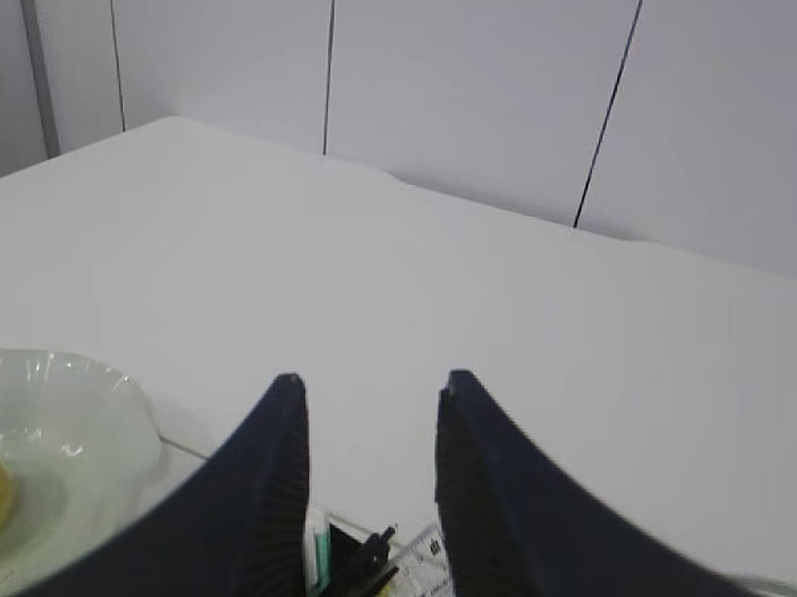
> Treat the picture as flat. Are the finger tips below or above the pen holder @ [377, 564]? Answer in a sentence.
In the picture, the finger tips are above the pen holder @ [377, 564].
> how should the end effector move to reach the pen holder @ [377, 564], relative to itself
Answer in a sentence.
Reaching the pen holder @ [377, 564] means the fingers travel 0.005m right, 0.194m down and 0.126m forward.
